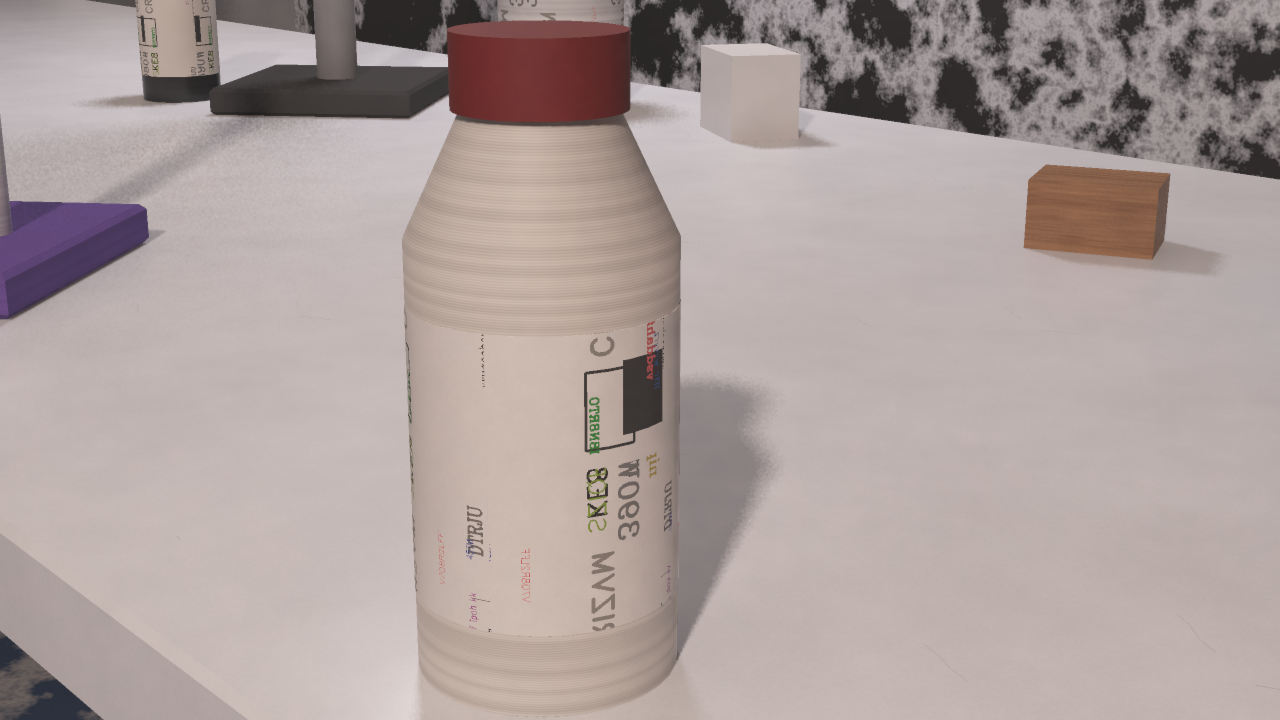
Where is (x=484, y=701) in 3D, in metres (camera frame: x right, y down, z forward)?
(-0.027, 0.058, 0.286)

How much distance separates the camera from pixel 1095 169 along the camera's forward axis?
2.095ft

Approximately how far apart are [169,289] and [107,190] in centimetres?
18.7

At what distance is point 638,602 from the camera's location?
28.6 centimetres

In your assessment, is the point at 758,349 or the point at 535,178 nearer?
the point at 535,178

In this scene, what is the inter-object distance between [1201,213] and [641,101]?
1.296ft

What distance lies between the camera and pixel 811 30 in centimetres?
135.8

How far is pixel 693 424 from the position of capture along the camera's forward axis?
0.431m

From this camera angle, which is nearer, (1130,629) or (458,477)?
(458,477)

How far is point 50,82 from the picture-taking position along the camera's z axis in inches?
42.18

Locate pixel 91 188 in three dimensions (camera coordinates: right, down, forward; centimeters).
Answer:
(-23.9, -7.5, 73.3)

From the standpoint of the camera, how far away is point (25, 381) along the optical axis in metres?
0.465

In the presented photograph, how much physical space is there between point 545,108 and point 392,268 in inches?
13.26

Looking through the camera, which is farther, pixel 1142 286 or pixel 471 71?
pixel 1142 286

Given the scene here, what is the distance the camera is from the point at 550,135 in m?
0.265

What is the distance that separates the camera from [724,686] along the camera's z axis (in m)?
0.295

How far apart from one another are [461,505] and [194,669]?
65 mm
